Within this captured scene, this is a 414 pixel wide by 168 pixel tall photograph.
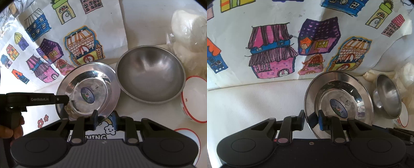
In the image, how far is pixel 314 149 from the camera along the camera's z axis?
0.050 metres

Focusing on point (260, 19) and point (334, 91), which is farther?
point (334, 91)

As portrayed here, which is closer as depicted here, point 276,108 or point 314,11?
point 314,11

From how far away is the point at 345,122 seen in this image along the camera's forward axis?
0.089 metres

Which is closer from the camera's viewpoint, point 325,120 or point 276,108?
point 325,120

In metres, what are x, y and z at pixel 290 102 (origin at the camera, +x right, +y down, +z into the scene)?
(-0.036, 0.034, 0.174)

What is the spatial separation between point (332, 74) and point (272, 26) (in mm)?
141

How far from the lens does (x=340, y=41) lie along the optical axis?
0.450 feet

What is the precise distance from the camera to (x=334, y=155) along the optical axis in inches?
1.71

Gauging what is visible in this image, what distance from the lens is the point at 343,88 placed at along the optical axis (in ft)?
0.642

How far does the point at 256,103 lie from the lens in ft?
0.513

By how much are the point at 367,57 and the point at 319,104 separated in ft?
0.484

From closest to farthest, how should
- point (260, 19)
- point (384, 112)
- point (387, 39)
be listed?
1. point (260, 19)
2. point (387, 39)
3. point (384, 112)

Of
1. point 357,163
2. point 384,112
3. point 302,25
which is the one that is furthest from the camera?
point 384,112

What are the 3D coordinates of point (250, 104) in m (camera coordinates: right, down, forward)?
(-0.111, 0.037, 0.152)

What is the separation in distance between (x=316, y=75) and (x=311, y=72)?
0.015 metres

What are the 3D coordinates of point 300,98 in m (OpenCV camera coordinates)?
(-0.019, 0.027, 0.183)

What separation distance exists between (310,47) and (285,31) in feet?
0.151

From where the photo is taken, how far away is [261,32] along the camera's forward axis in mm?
93

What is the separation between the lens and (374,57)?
187mm

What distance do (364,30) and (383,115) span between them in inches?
7.78

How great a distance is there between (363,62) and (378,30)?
93 mm

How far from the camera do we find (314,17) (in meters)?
0.093
